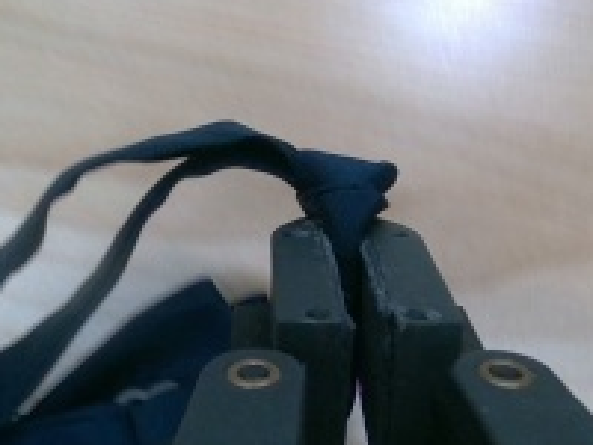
Prompt: Is the spot at (93, 206) at less than 62 mm from the camera?
a: No b: Yes
Response: a

Prompt: What is the depth value of the spot at (570, 333)?
a: 139 mm b: 45 mm c: 79 mm
Response: a

Prompt: How much distance separates the camera from the spot at (90, 81)?
a: 106 mm b: 164 mm
Response: b

